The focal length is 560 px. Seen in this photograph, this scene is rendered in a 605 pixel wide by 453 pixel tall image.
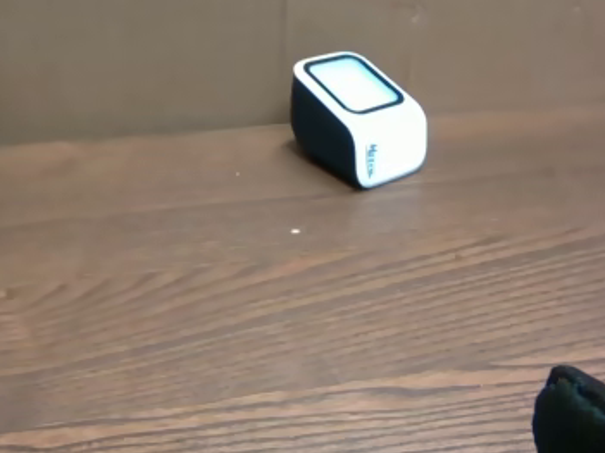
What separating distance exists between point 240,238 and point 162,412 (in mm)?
169

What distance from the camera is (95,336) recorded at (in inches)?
13.32

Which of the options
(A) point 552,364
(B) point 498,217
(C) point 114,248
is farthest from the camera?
(B) point 498,217

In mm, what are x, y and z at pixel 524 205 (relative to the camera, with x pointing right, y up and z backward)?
(186, 18, -497)

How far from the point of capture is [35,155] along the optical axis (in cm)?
54.8

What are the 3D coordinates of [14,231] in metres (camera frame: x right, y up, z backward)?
(-0.233, -0.005, -0.431)

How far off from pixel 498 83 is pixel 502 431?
0.492 meters

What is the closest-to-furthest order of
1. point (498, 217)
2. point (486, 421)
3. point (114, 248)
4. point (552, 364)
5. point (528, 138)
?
1. point (486, 421)
2. point (552, 364)
3. point (114, 248)
4. point (498, 217)
5. point (528, 138)

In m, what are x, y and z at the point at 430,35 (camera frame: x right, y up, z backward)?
(0.141, 0.214, -0.634)

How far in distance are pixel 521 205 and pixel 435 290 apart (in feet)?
0.496

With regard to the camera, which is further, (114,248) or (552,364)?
(114,248)

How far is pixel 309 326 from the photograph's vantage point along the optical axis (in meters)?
0.359

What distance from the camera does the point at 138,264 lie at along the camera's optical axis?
1.320 feet

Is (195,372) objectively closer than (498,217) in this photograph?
Yes

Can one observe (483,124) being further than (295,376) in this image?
Yes

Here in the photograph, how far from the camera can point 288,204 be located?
0.484 m

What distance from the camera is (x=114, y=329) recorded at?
0.344m

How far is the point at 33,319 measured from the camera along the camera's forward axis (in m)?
0.346

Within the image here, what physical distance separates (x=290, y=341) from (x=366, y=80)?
28.4cm

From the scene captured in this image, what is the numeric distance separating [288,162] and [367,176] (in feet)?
0.288

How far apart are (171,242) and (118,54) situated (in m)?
0.249

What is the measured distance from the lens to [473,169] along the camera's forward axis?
555 millimetres

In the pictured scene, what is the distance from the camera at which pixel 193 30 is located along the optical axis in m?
0.565
